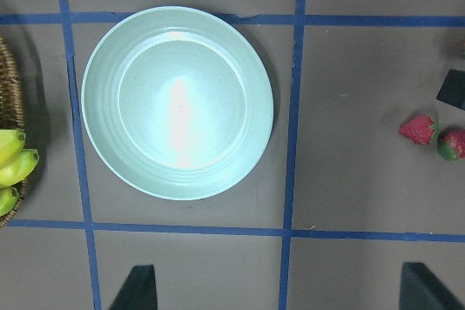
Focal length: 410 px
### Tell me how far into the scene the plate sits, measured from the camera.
16.9 inches

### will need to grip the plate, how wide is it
7.7 inches

